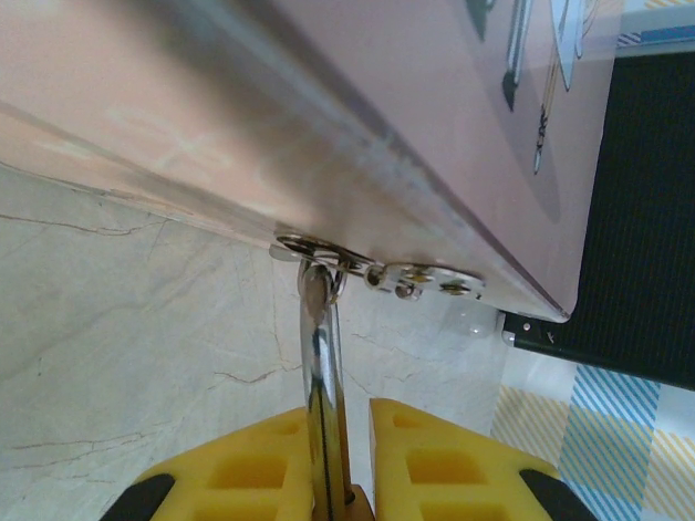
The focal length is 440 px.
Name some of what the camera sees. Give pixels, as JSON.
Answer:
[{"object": "small metal hasp", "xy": [377, 275]}]

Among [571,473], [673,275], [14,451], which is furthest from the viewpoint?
[571,473]

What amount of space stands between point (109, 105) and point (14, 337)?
0.069 meters

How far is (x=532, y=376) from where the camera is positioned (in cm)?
57.6

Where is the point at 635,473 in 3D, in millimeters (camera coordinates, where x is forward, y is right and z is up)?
(499, 332, -246)

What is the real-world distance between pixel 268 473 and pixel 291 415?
14 millimetres

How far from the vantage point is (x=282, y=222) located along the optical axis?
0.072 metres

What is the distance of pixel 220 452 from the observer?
6.9 cm

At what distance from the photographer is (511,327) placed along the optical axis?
1.442ft

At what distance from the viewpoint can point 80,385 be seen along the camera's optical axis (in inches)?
3.90

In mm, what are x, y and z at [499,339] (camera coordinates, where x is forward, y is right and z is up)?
(481, 168, -87)

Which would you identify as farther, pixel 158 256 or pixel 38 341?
pixel 158 256

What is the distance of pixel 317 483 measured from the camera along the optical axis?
0.068 m

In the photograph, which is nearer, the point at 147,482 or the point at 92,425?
the point at 147,482

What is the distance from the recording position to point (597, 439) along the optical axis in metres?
0.525

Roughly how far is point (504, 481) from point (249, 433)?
41mm

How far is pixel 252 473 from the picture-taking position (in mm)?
70
